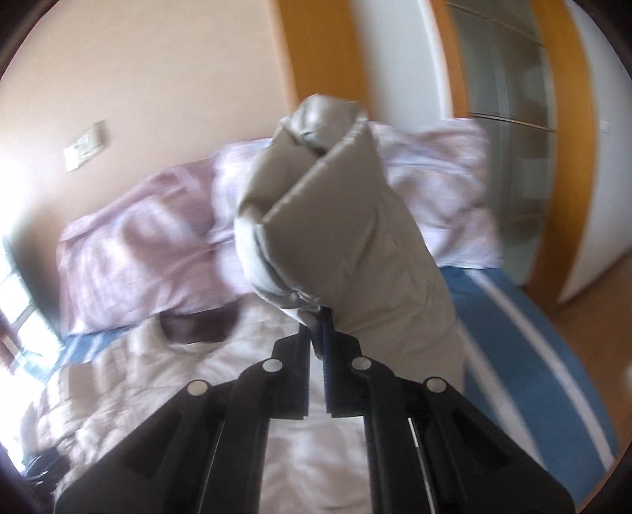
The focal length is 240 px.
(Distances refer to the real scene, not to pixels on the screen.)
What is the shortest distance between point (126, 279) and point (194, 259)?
0.160 metres

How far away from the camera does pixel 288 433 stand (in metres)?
0.212

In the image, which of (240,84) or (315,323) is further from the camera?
(240,84)

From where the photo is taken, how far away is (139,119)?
392 millimetres

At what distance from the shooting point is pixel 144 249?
397mm

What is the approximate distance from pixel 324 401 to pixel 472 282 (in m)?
0.358

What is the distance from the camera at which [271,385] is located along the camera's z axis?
2.67 inches

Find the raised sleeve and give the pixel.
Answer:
[335,222]

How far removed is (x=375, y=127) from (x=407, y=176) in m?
0.099

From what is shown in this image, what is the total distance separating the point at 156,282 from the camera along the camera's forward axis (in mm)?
383

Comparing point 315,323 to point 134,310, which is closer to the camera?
point 315,323

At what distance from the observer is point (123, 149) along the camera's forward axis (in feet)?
1.377

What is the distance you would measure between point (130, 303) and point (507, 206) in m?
1.424

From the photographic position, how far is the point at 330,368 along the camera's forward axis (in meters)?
0.074

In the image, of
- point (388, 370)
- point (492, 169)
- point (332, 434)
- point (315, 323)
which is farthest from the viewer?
point (492, 169)

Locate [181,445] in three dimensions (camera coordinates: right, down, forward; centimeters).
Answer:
(-3.1, 4.4, 3.7)

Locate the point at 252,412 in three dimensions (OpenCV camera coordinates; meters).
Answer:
(-0.016, 0.040, 0.052)

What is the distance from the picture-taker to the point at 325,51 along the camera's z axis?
1.165 ft
